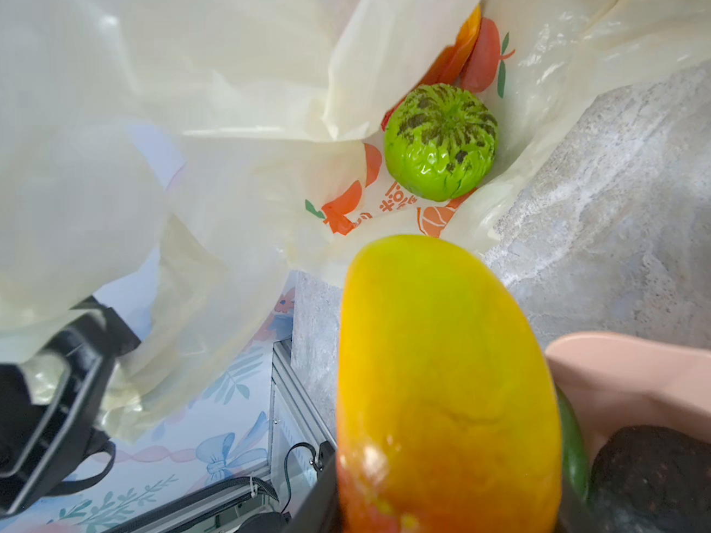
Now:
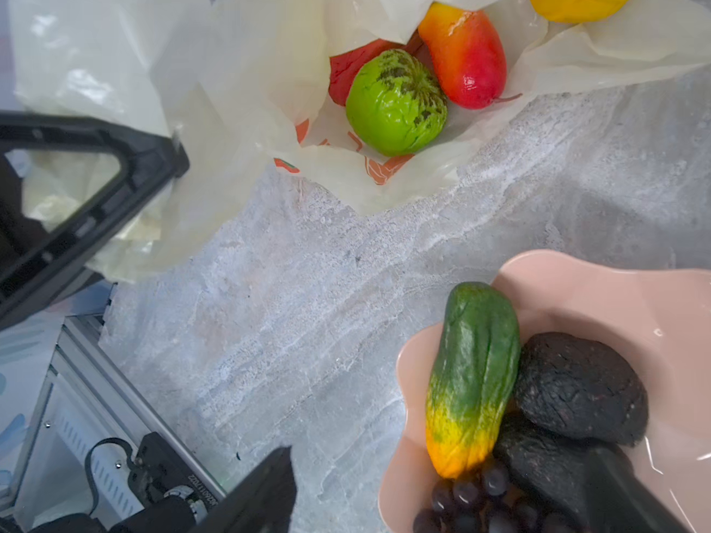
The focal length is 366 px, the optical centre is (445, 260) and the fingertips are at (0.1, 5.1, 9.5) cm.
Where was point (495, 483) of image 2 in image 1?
out of view
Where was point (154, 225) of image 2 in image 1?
[129, 392]
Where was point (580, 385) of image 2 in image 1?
out of view
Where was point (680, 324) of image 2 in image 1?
out of view
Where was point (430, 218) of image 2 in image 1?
[499, 255]
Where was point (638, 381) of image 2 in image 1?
out of view
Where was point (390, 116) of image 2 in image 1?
[421, 168]
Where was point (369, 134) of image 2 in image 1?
[411, 186]
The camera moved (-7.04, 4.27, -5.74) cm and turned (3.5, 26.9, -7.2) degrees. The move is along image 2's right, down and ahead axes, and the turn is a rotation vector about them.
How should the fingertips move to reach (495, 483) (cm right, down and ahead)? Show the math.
In image 1: out of view, so can't triangulate
Depth by eye ≈ 22.4 cm
Right of the camera ≈ 3.1 cm
Down from the camera ≈ 12.7 cm
Offset = (right, down, depth) − fingertips = (3.1, 12.7, 22.4) − (0.1, 5.1, 9.5) = (3.0, 7.6, 12.9) cm
Would closing now pinch that exact spot? no
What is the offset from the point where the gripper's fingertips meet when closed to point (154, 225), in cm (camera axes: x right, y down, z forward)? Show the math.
In image 1: (129, 392)
Lens distortion: small
Corrected for the turn = (129, 392) rotated by (-3.5, -26.9, 7.2) degrees = (-528, 470)
Shift in x = -528 − 154 = -682 px
Pixels from centre = -528 − 445 = -973 px
Depth = (focal length × move right − pixels from centre × move ahead) / shift = (366 × (-7.04) − (-973) × (-5.74)) / (-682) = (-2576.64 − 5585.02) / (-682) = -8161.66 / (-682) = 12.0 cm
Right of the camera = (x − centre x) × depth / focal length = (154 − 445) × 12.0 / 366 = -9.5 cm
Down from the camera = (y − centre y) × depth / focal length = (225 − 260) × 12.0 / 366 = -1.1 cm
Offset = (right, down, depth) − fingertips = (-9.5, -1.1, 12.0) − (0.1, 5.1, 9.5) = (-9.6, -6.2, 2.5) cm
Would closing now pinch that exact spot? no
